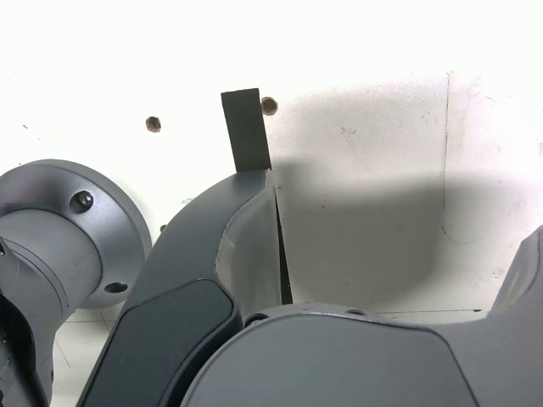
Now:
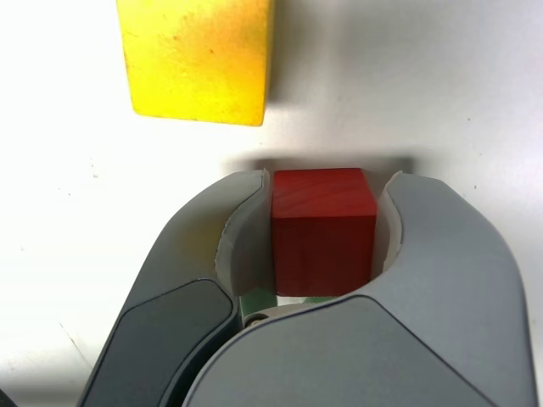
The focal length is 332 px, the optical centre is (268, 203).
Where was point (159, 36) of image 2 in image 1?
out of view
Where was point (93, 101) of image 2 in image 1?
out of view
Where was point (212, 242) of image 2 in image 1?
moved
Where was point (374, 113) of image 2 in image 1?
out of view
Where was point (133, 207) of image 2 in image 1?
out of view
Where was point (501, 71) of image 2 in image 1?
out of view
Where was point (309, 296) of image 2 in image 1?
out of view
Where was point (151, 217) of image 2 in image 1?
out of view
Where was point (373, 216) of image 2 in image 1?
out of view
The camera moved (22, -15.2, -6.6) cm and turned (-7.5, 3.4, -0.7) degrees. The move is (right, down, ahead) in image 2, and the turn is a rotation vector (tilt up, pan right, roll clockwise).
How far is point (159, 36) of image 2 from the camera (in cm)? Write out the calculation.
Match in image 1: out of view, so can't triangulate
Depth ≈ 8.9 cm
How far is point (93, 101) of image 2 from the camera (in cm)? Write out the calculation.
Match in image 1: out of view, so can't triangulate
Depth ≈ 14.1 cm
